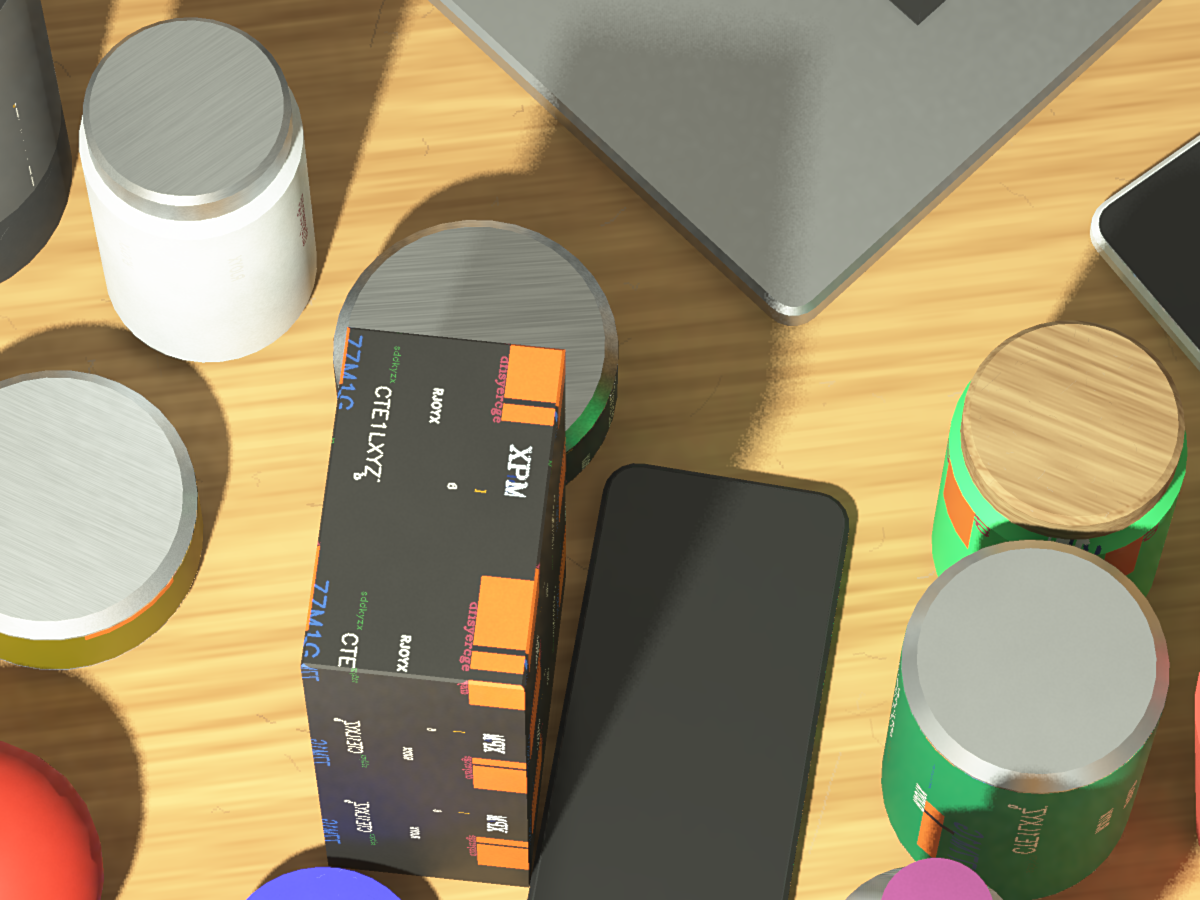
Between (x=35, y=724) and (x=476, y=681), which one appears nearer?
(x=476, y=681)

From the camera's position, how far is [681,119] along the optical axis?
162.8 cm

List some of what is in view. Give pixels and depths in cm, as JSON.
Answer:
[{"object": "can", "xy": [1023, 716], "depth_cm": 145.3}, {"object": "jar", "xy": [1064, 450], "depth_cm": 148.8}]

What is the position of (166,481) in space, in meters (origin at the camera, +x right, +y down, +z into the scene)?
(-0.127, 0.009, 1.558)

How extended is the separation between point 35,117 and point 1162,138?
1.148ft

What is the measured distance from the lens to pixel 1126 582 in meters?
1.470

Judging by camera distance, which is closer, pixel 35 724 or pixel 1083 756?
pixel 1083 756

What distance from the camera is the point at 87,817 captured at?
4.950 feet

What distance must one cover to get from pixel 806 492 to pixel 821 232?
0.084m

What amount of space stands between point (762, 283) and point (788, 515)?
0.244 feet

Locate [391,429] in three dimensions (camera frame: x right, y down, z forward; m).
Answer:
(-0.056, -0.005, 1.412)

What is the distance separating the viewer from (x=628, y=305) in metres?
1.618

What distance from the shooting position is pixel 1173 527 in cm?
159.2

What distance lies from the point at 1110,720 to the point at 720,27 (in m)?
0.296

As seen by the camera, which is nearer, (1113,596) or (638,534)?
(1113,596)

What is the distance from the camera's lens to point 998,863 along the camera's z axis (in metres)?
1.510

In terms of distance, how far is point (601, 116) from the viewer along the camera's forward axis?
162.8 cm

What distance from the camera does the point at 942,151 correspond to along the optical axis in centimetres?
162.5
